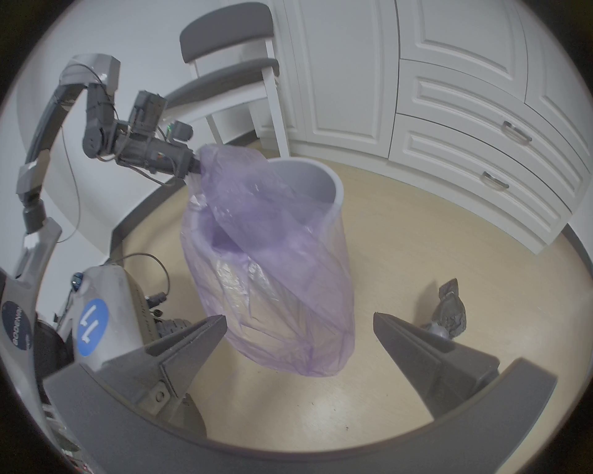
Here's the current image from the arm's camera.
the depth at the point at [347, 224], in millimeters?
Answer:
478 millimeters.
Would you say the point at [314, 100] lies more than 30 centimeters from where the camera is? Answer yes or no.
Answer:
Yes.
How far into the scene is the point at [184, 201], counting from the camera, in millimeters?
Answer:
745 millimeters.
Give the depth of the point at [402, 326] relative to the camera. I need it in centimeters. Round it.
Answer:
7 centimeters.
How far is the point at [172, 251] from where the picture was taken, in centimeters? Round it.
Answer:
52 centimeters.
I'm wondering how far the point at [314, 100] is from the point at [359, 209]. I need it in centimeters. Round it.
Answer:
50 centimeters.
